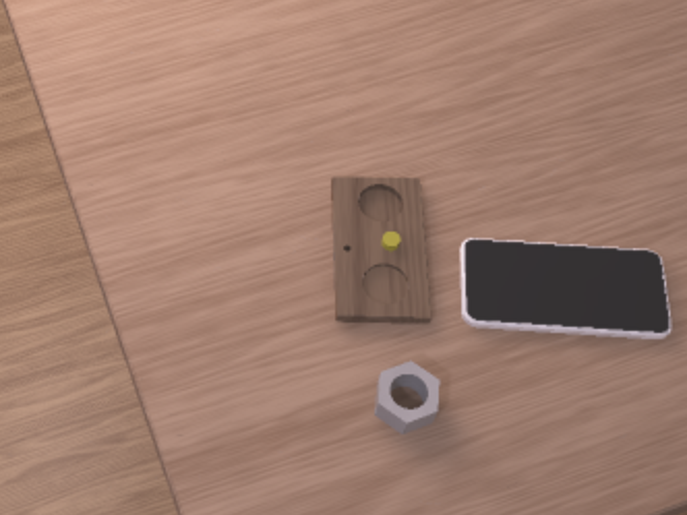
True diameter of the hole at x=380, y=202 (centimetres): 3.2
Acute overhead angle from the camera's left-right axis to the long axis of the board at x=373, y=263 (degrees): 88
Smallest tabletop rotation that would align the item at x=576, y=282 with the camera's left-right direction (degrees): 1
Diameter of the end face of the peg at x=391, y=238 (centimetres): 1.2
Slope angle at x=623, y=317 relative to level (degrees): 0
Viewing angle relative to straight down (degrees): 31
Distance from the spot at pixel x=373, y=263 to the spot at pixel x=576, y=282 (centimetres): 14.2
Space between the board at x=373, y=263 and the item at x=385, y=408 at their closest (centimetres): 3.8
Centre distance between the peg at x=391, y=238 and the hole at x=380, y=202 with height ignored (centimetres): 3.5
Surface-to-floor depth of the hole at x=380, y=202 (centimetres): 0.6
